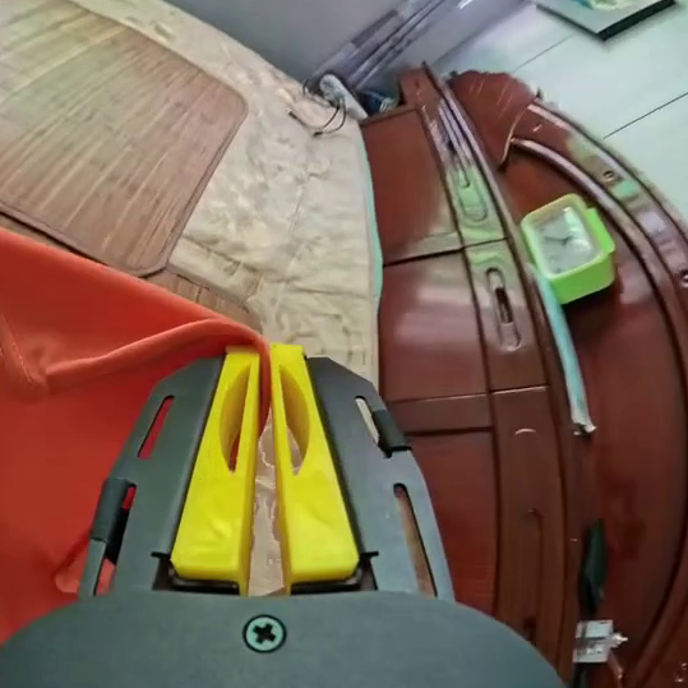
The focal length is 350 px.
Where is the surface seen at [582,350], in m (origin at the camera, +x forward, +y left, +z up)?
(0.633, -0.479, -0.006)

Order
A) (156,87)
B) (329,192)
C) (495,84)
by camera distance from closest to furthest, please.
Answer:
(156,87)
(329,192)
(495,84)

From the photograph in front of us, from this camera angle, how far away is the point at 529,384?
0.536 meters

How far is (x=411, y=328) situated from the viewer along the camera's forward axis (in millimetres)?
653

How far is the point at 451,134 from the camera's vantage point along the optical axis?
92.2 cm

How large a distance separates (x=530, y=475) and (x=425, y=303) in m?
0.352

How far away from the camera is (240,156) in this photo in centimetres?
69.9

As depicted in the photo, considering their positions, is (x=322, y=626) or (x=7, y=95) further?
(x=7, y=95)

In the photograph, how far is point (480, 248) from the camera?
0.691 metres

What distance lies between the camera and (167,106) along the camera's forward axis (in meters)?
0.594

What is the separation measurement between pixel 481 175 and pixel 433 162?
14.7 cm

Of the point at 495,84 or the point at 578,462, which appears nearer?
the point at 578,462

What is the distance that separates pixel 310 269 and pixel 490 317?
1.131 feet

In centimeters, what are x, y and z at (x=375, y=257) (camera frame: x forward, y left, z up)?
(75.8, -7.1, 18.6)

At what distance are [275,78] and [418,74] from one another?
63.1 centimetres

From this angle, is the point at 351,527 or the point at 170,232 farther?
the point at 170,232

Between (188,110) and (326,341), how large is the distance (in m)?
0.591

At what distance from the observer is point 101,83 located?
483mm

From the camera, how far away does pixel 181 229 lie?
0.528 meters

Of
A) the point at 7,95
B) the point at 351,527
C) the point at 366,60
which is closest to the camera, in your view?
the point at 351,527

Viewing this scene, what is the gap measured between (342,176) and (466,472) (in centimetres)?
75.3

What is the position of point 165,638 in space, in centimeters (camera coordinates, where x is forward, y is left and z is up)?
(3.7, 2.5, -4.4)

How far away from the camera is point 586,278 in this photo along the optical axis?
0.595 metres
